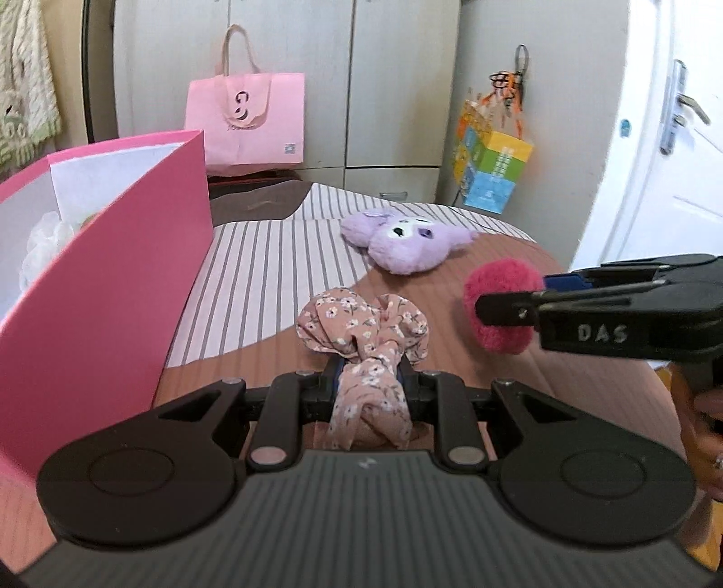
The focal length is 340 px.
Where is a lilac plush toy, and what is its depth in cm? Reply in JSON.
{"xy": [405, 245], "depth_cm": 26.2}
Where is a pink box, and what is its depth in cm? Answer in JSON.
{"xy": [86, 339], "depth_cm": 9.9}
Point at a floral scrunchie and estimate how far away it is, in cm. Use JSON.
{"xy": [370, 415], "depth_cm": 9.3}
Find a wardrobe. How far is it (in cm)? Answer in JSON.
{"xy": [377, 62], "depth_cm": 85.3}
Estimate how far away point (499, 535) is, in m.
0.04
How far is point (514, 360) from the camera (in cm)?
21.5
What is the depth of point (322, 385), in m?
0.11
